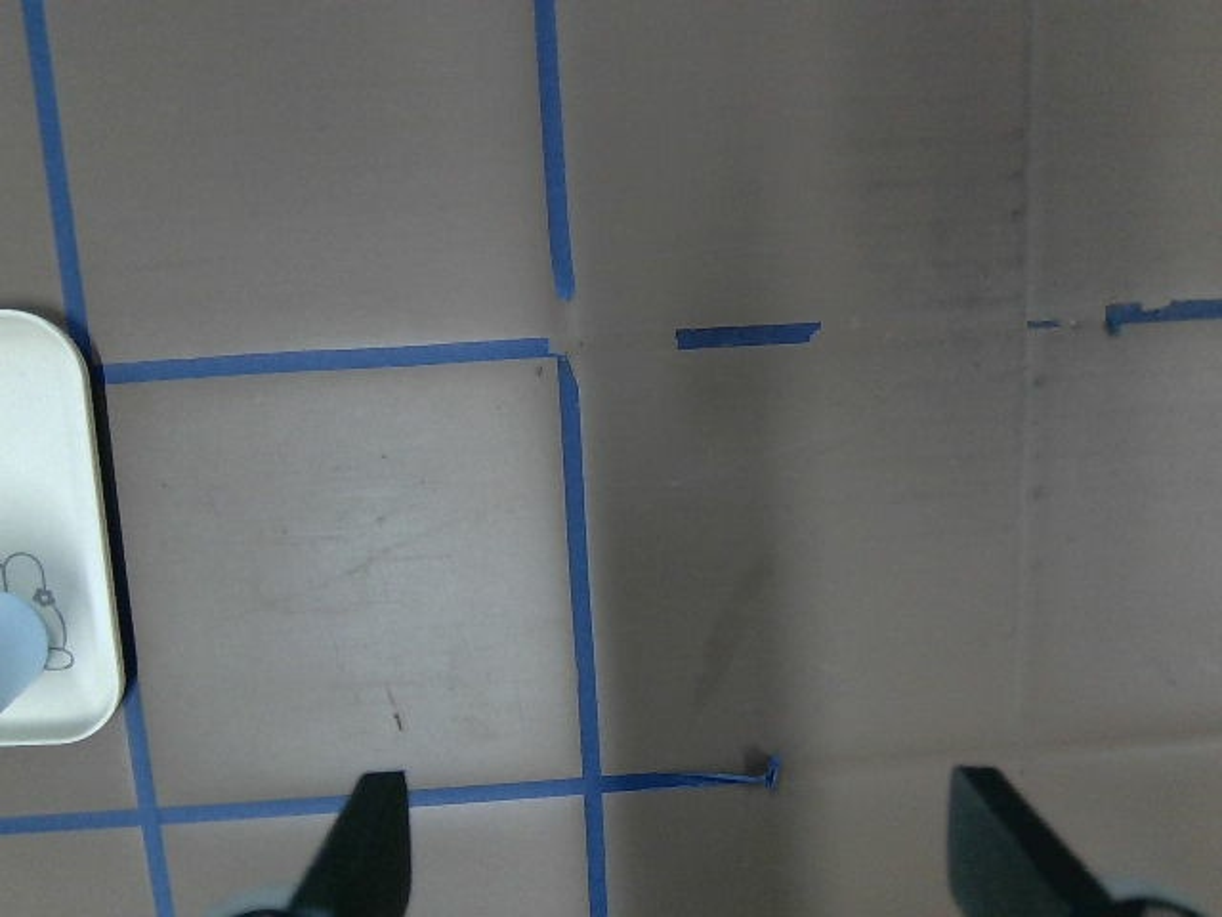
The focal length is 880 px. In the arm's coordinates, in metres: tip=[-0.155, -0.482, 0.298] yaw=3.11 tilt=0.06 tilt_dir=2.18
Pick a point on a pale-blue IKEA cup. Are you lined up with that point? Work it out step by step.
Pale-blue IKEA cup: at (23, 631)
Spot straight below the gripper: (618, 483)
Offset right in the image ≈ -0.303 m
Offset up in the image ≈ -0.068 m
Image right, in the arm's axes = (cos(yaw), sin(yaw)) = (cos(3.11), sin(3.11)) = (-1.000, 0.032)
Image up, in the arm's axes = (-sin(yaw), cos(yaw)) = (-0.032, -1.000)
Move = offset right × image right + offset up × image up = -0.303 × (-1.000, 0.032) + (-0.068) × (-0.032, -1.000) = (0.305, 0.058) m
Goal = tip + move = (-0.155, -0.482) + (0.305, 0.058) = (0.150, -0.424) m
Length of the move = √(0.305² + 0.058²) = 0.310 m
Lined up (within 0.02 m)? 0.310 ≥ 0.02, so no
